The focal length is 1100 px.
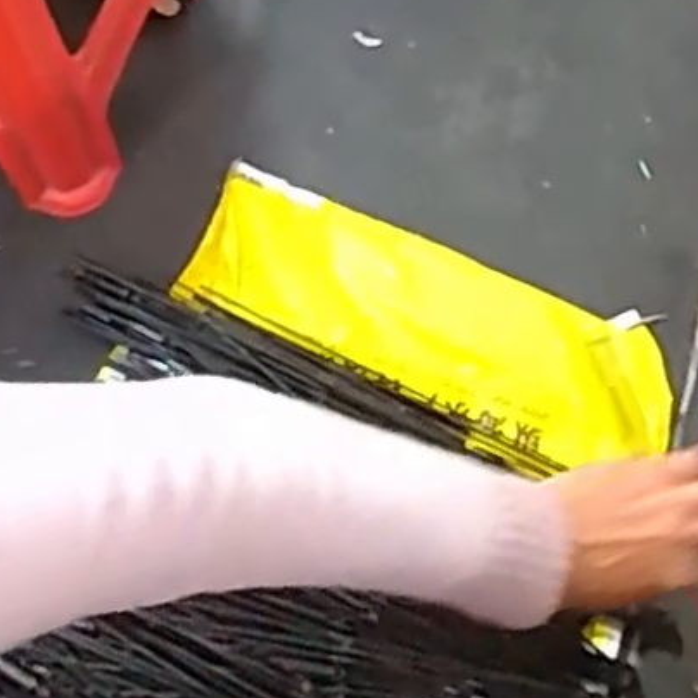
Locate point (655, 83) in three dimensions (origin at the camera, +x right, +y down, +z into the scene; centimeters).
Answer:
(34.6, -30.1, 122.5)

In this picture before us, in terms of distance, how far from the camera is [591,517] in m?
0.583

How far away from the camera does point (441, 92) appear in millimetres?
1220

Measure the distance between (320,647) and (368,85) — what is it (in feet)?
1.973

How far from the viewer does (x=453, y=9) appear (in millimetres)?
1238

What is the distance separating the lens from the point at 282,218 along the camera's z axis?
1148 millimetres

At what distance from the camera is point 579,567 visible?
57.8 cm

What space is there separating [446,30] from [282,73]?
0.644 feet

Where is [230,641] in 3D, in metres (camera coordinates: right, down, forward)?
(-0.105, 0.250, 1.008)

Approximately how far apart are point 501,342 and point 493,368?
2.9cm

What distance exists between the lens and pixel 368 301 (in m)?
1.136

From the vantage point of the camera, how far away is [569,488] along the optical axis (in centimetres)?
58.8

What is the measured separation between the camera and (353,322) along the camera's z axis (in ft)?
3.674

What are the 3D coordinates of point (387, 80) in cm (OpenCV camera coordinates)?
(4.5, -30.9, 122.7)

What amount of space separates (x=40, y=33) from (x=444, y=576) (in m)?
0.759

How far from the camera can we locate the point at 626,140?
120.3cm

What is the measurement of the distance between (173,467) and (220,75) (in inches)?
38.21

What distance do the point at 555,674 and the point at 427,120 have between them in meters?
0.577
